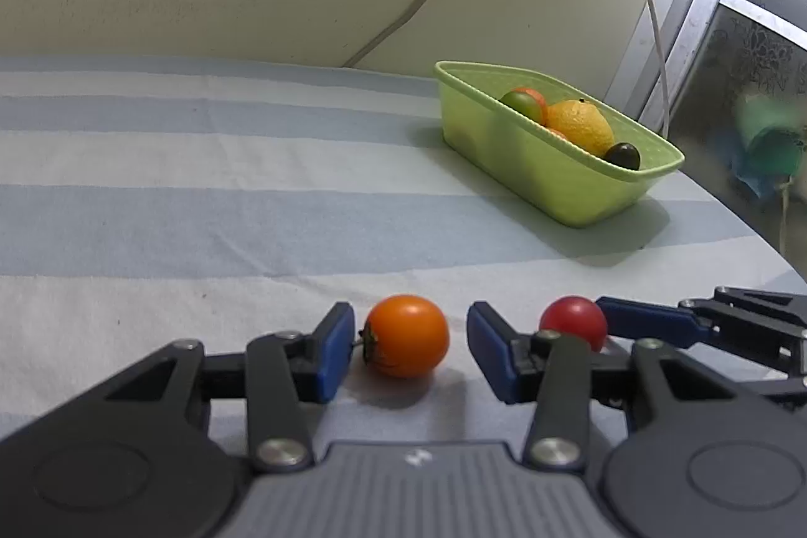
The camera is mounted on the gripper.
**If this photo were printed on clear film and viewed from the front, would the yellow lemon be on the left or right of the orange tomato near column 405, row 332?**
Right

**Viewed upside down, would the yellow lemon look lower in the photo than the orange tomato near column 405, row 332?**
Yes

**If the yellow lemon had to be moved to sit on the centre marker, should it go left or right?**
Left

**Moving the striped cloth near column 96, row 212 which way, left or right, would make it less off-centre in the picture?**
Right

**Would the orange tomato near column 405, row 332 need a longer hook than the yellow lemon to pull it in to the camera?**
No

